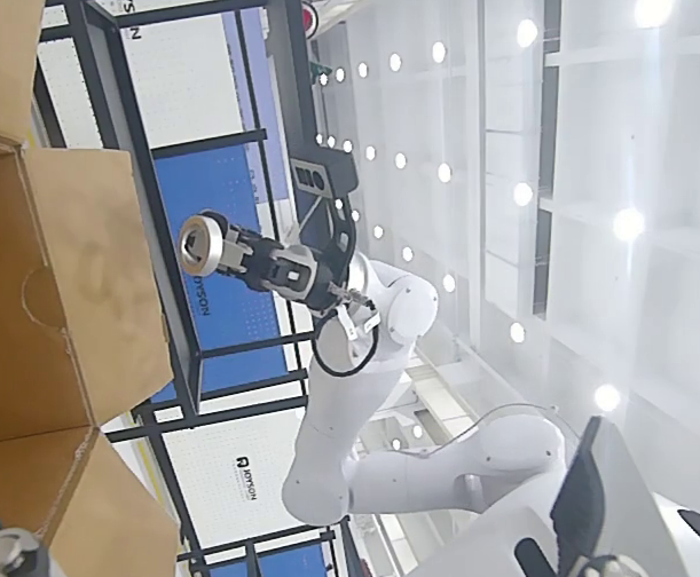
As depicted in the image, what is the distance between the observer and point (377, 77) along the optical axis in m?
8.757

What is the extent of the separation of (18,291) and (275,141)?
2678mm

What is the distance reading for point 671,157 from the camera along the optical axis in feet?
16.688

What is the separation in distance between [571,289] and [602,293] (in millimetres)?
422

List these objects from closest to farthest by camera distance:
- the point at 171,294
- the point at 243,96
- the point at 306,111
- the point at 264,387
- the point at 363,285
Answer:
the point at 363,285 → the point at 306,111 → the point at 171,294 → the point at 243,96 → the point at 264,387

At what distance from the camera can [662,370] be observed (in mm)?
5287

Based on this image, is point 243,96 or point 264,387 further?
point 264,387

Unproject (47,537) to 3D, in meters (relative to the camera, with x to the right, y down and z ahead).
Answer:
(-0.179, 0.144, 0.290)

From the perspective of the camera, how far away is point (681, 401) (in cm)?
501.8

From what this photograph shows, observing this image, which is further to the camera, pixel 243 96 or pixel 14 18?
pixel 243 96

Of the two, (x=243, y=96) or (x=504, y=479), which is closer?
(x=504, y=479)

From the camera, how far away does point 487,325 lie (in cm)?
756.7

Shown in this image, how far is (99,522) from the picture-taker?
0.349 metres

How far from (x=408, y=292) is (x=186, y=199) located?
2.551 m

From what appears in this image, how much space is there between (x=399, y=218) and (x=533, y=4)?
126.54 inches

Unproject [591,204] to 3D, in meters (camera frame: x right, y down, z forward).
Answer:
(2.482, -0.847, 5.998)

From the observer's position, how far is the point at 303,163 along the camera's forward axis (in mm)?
537

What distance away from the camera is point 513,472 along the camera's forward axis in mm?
671

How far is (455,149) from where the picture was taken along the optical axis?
769.1 cm

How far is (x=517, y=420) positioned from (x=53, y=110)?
2.947 meters

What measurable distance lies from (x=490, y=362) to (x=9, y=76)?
759.6 centimetres

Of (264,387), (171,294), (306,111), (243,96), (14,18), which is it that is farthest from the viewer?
(264,387)

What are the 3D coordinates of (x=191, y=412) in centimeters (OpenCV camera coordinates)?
(-33.1, 25.6, 111.0)
